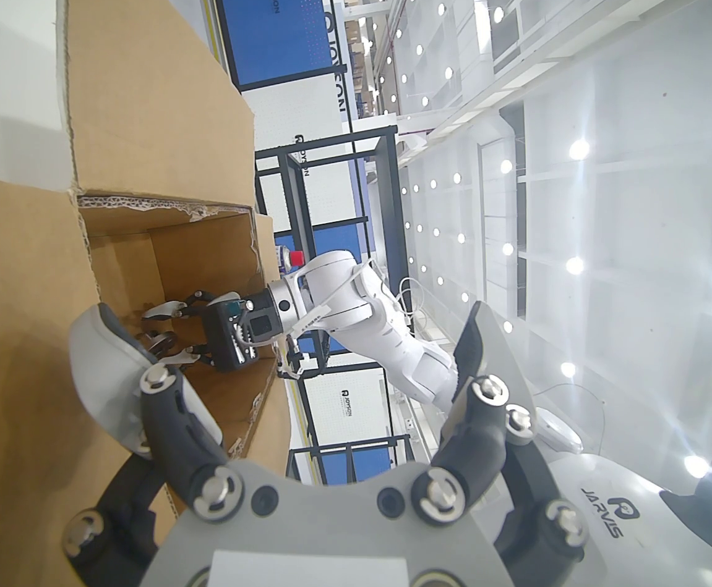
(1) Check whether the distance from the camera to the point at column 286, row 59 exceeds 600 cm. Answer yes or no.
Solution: No
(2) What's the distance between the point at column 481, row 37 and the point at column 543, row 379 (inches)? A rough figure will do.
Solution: Roughly 219 in in a straight line.
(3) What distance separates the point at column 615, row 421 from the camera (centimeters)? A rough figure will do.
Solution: Roughly 429 cm.
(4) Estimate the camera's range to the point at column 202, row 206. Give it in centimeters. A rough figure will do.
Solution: 25 cm or so.
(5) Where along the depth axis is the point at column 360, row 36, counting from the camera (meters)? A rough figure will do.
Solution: It's roughly 5.36 m from the lens.
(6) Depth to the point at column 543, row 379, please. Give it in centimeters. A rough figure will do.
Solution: Depth: 522 cm.
